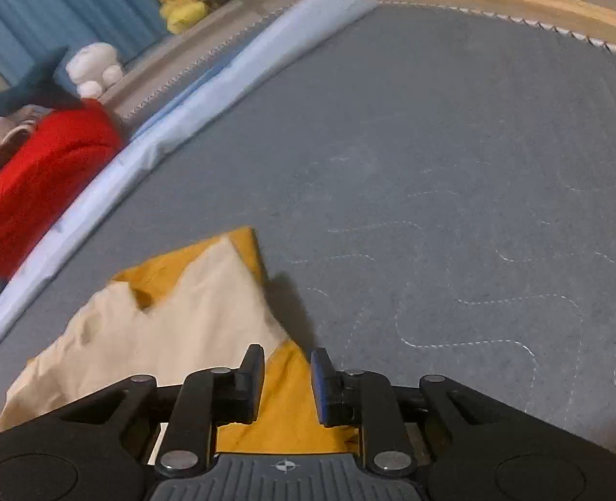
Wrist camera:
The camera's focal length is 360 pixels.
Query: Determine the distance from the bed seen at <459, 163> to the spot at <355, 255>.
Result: Roughly 14.4 centimeters.
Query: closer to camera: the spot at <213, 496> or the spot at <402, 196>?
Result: The spot at <213, 496> is nearer the lens.
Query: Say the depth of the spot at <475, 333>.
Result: Depth: 22.7 centimeters.
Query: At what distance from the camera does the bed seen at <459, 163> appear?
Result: I'd estimate 33.5 centimeters.
